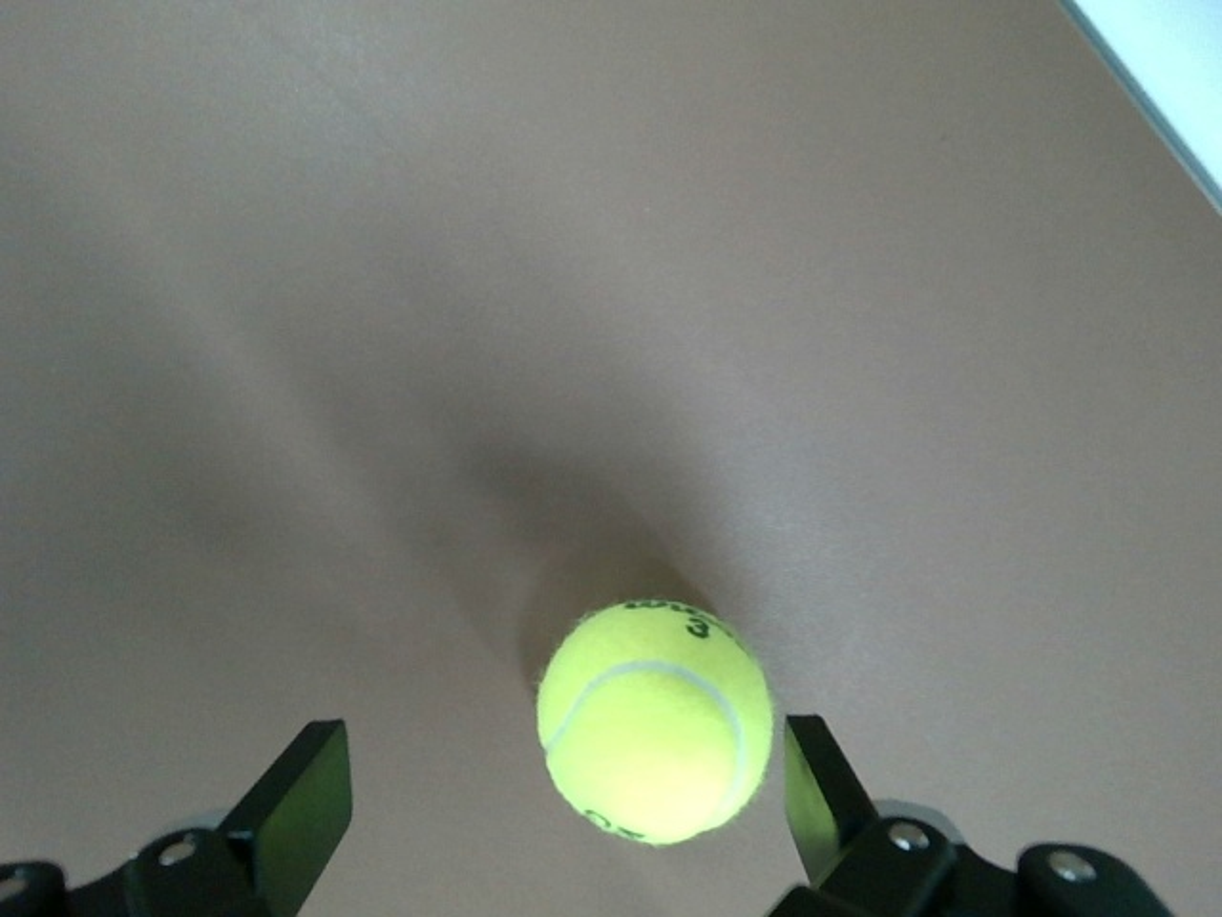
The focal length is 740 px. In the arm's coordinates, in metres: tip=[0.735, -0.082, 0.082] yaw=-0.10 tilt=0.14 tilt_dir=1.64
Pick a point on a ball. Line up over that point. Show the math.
Ball: at (655, 719)
Spot straight below the gripper: (575, 696)
Error right in the picture ≈ 0.020 m
Error up in the picture ≈ -0.003 m
Picture right, in the arm's axes = (cos(yaw), sin(yaw)) = (cos(-0.10), sin(-0.10)) = (0.995, -0.100)
Picture up, in the arm's axes = (-sin(yaw), cos(yaw)) = (0.100, 0.995)
Move = error right * picture right + error up * picture up = 0.020 * (0.995, -0.100) + (-0.003) * (0.100, 0.995) = (0.020, -0.005) m
Target = tip + move = (0.735, -0.082) + (0.020, -0.005) = (0.755, -0.087) m
Distance to move = sqrt(0.020^2 + (-0.005)^2) = 0.021 m
Lined up to begin with (within 0.02 m)? 0.021 >= 0.02, so no
